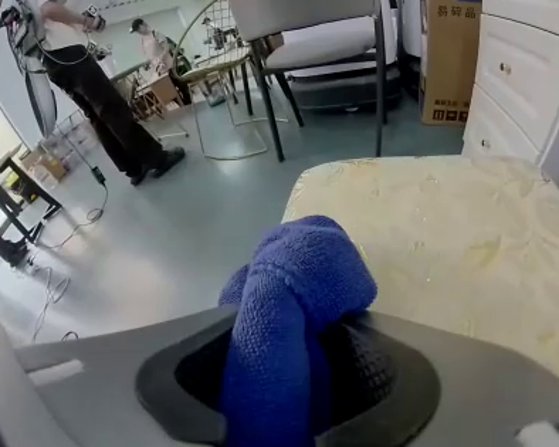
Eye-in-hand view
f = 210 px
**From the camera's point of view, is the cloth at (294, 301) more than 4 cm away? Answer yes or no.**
Yes

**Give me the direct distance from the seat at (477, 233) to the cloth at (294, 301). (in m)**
Approximately 0.121 m

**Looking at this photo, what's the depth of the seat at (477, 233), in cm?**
Approximately 10.4 cm

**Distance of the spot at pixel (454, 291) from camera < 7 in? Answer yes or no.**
Yes

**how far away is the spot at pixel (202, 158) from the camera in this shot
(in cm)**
Approximately 127.4 cm

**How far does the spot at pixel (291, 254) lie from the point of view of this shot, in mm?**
Approximately 87 mm

